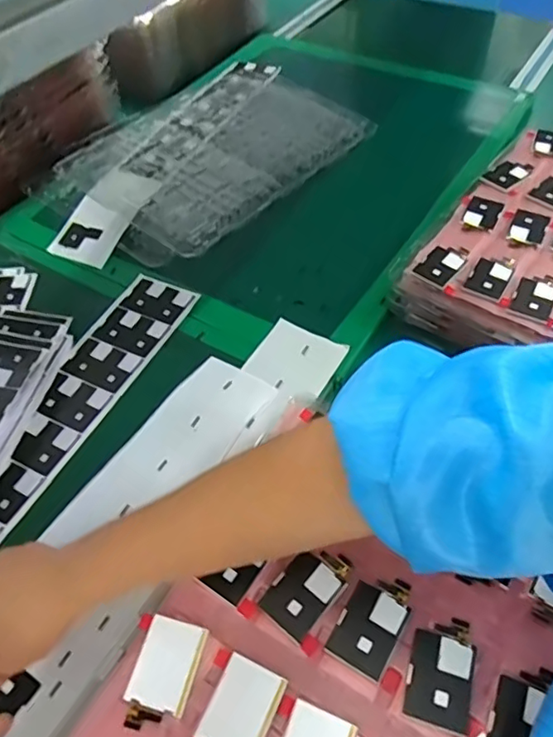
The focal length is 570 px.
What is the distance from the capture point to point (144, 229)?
645mm

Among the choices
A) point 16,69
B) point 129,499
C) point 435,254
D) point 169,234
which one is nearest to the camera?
point 16,69

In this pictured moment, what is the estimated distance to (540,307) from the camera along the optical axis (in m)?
0.505

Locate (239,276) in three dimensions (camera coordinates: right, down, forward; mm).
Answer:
(-40, -100, 617)

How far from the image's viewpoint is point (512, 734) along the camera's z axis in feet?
0.989

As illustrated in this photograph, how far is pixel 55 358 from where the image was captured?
21.64 inches

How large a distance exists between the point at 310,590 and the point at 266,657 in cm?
4.6

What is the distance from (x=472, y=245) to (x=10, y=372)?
1.487ft

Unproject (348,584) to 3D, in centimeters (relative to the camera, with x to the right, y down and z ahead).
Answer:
(4.5, 13.3, 35.3)

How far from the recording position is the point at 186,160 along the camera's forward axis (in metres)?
0.714

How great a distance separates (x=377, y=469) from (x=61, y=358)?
386 millimetres

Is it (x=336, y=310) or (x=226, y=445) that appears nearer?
(x=226, y=445)

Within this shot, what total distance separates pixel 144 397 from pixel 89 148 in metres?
0.392

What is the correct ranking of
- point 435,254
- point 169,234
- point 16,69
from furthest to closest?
1. point 169,234
2. point 435,254
3. point 16,69

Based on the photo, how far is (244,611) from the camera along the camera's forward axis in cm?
35.0

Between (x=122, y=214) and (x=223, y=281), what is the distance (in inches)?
6.11

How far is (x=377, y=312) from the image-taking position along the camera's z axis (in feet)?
1.888

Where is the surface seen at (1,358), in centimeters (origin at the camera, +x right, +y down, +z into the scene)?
(-25.8, -0.9, 53.5)

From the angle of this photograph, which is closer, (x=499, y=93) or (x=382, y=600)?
(x=382, y=600)

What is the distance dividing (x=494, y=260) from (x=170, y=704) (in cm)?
45.3

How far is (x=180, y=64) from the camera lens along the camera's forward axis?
85.5 centimetres

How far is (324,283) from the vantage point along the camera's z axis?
2.057ft

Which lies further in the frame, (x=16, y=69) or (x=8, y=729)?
(x=8, y=729)
